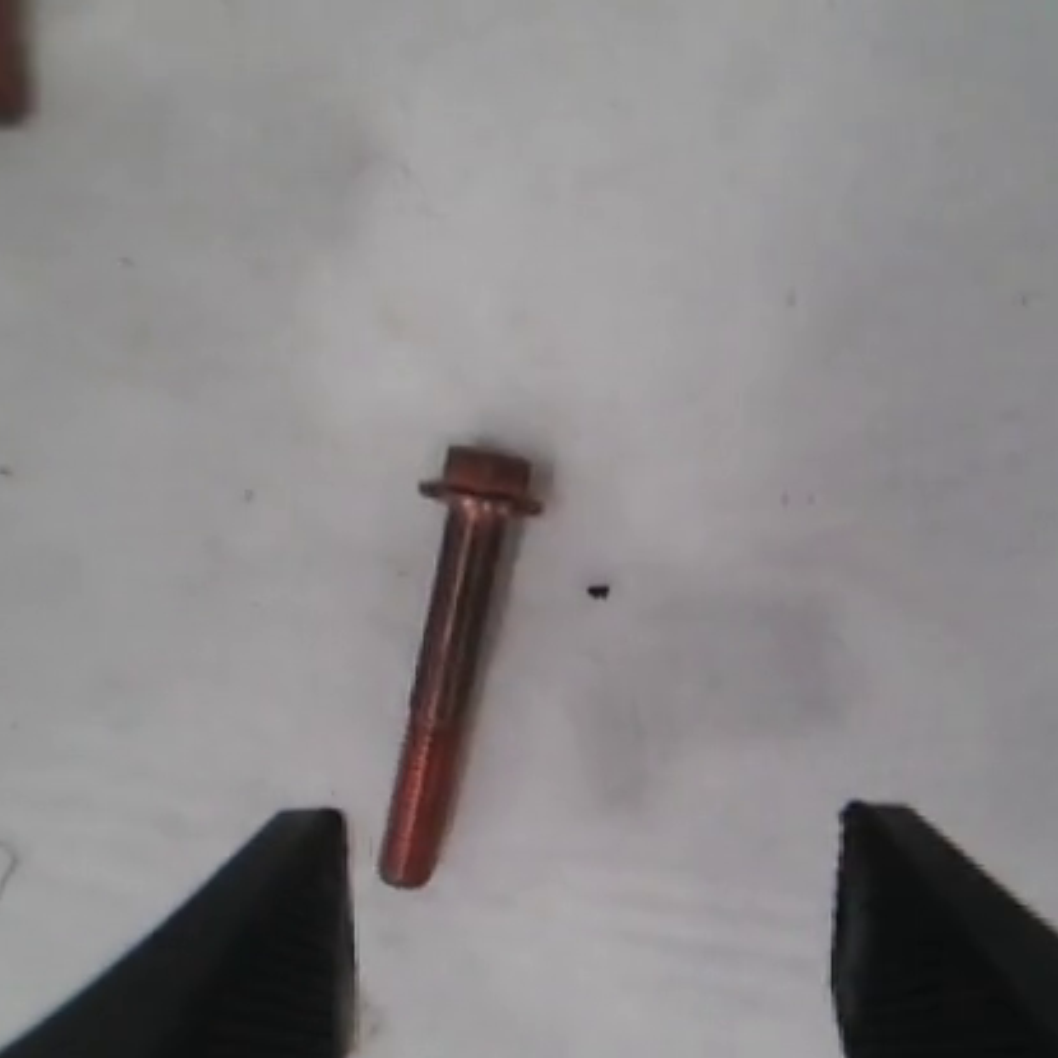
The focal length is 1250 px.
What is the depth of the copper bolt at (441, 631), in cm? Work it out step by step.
Actual size ≈ 6.6 cm
Edges: (385, 823), (495, 449)
Size in the image = √((495 − 385)² + (823 − 449)²) = 390 px
Distance = focal length × actual size / size in the image = 1250 × 6.6 / 390 = 21.2 cm
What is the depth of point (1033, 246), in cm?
20.8
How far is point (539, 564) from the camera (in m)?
0.21
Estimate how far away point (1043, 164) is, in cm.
20.9
